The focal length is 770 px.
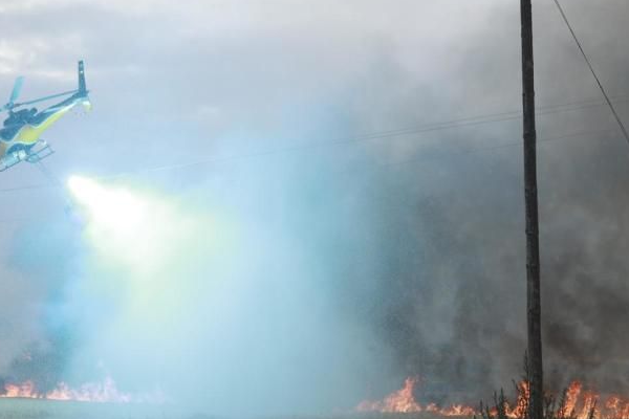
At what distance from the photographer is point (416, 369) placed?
42.2m

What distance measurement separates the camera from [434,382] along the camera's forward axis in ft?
132

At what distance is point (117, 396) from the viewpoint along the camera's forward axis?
5292 centimetres

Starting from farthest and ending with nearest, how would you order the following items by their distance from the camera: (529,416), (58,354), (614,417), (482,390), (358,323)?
(58,354) > (358,323) > (482,390) > (614,417) > (529,416)

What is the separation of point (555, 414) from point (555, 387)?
2352cm

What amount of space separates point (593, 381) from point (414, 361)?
35.2 feet

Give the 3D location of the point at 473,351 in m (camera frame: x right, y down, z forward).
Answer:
(8.38, 7.51, 39.79)

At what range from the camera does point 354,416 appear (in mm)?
32372

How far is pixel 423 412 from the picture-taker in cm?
3485

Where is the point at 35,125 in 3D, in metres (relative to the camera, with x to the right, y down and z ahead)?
(-11.43, -3.46, 32.95)

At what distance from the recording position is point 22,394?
5765 cm

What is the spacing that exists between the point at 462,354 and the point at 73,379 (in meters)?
30.2

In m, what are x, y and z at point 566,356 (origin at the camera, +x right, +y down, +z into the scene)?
(12.43, 7.28, 36.80)

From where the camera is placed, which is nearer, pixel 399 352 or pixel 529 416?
pixel 529 416

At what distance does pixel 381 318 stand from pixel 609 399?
16.3 m

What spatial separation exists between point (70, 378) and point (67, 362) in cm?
198

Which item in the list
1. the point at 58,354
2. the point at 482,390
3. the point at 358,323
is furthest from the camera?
the point at 58,354

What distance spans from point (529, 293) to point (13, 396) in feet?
167

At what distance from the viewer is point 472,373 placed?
38953 millimetres

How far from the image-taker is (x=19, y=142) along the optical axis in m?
33.0

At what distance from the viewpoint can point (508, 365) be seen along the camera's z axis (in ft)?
123

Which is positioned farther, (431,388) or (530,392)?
(431,388)
